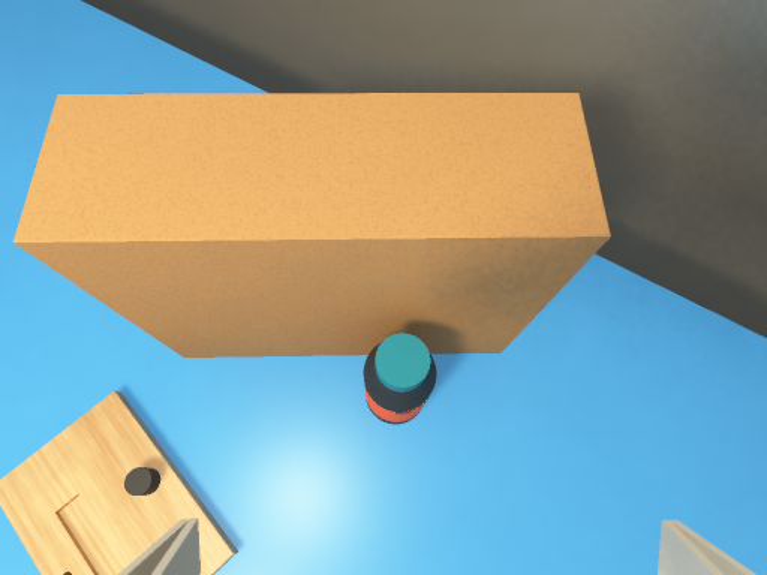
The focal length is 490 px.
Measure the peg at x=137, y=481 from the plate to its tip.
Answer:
around 1.5 centimeters
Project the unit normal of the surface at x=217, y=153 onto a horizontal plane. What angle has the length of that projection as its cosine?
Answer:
around 90 deg
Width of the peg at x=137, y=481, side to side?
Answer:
around 1.7 centimeters
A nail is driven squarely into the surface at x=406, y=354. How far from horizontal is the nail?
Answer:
around 90 deg
